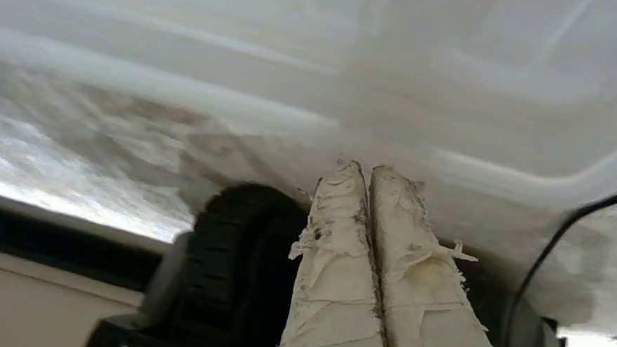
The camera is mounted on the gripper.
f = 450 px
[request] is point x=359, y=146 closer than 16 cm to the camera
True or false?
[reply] False.
